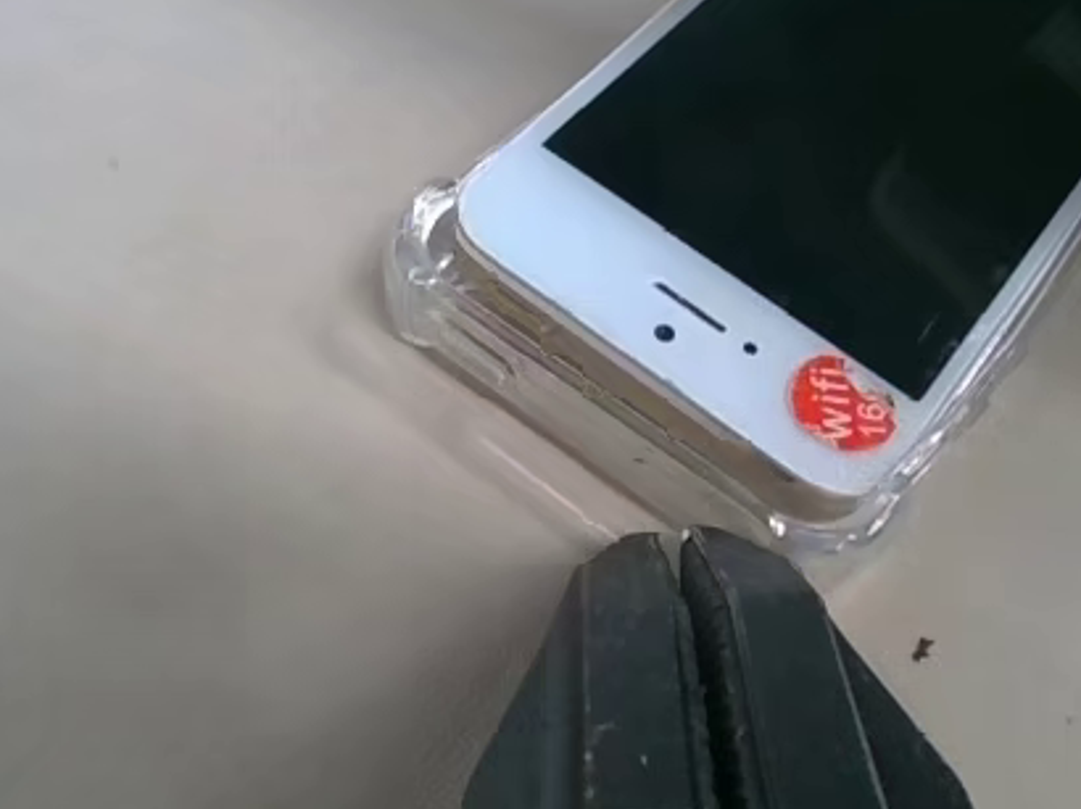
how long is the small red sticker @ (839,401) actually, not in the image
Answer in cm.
1.1
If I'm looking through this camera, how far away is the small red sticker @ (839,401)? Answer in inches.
4.2
